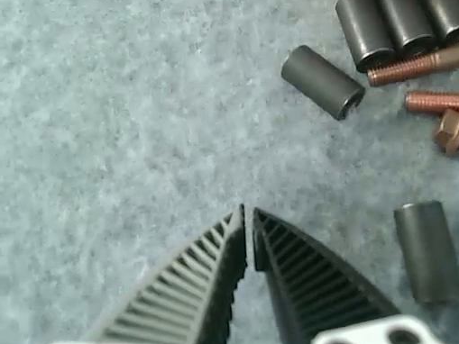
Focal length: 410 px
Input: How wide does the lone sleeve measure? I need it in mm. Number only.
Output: 17
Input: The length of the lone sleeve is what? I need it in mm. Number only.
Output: 33
